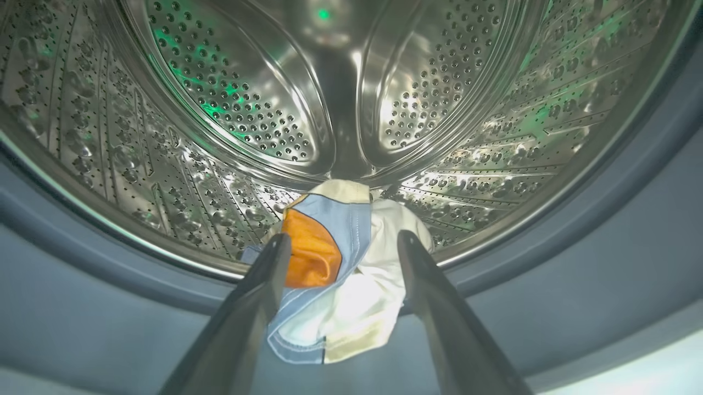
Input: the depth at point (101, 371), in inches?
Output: 4.1
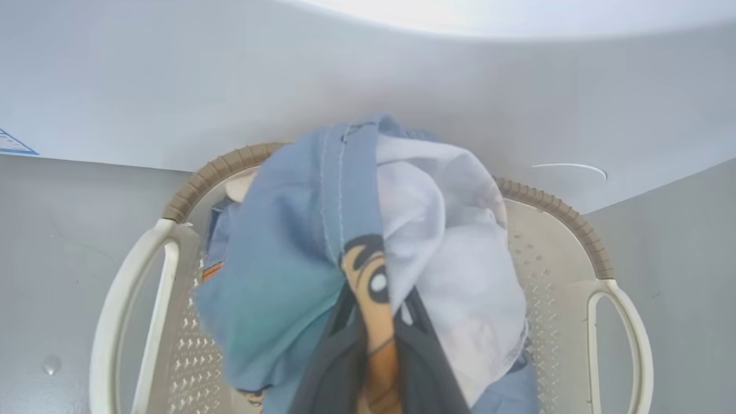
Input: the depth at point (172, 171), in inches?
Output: 12.9
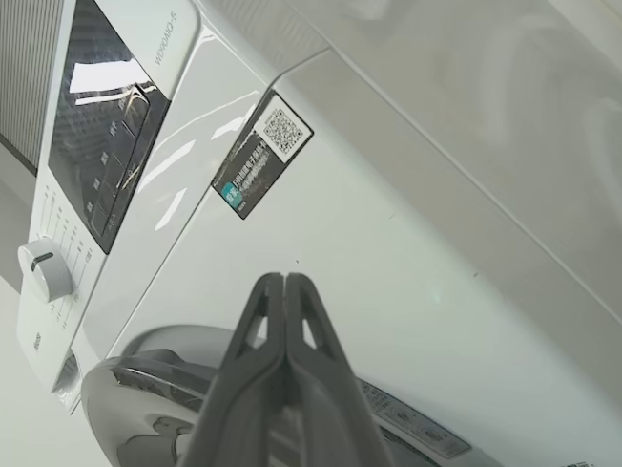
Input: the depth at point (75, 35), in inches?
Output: 9.5
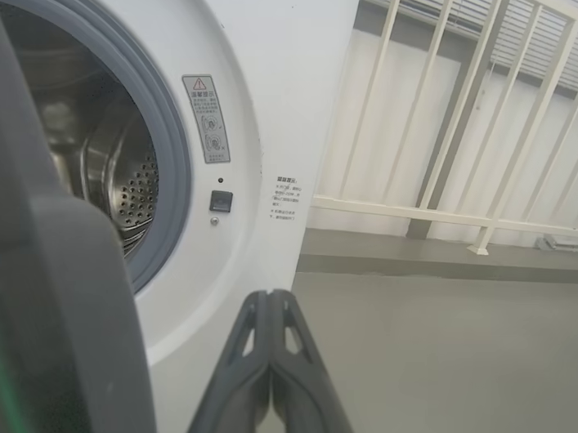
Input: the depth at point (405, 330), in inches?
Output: 44.1
